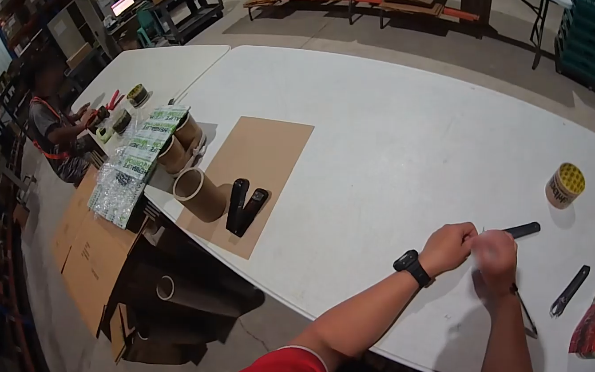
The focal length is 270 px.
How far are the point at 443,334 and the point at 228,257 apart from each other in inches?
18.17

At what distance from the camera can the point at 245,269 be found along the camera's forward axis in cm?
55.3

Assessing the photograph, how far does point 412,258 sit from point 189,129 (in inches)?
25.92

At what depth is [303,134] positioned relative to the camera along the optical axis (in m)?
0.695

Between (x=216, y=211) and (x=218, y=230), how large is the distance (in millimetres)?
45

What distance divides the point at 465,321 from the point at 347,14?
3.075 metres

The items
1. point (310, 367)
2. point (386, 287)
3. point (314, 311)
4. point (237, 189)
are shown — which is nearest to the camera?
point (310, 367)

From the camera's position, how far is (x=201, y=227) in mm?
640

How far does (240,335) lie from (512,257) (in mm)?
1309

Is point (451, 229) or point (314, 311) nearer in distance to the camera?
point (451, 229)

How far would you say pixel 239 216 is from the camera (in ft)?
1.891

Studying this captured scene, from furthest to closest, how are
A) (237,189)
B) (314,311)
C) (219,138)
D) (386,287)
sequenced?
(219,138)
(237,189)
(314,311)
(386,287)

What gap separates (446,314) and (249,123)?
70.3cm

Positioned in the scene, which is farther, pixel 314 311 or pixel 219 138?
pixel 219 138

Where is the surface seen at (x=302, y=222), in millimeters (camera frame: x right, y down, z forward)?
(10, 77, 570)

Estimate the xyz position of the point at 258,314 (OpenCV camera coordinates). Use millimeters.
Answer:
(-212, 634, 1244)

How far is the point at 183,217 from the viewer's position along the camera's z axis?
68.2 cm

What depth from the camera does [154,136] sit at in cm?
70.7

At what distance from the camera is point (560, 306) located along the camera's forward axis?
29.7 centimetres

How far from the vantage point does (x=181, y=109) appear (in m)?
0.730

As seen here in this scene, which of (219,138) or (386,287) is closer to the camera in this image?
(386,287)

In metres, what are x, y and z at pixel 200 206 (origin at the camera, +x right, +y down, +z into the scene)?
(-0.220, 0.047, 0.589)

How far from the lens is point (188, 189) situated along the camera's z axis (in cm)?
59.5
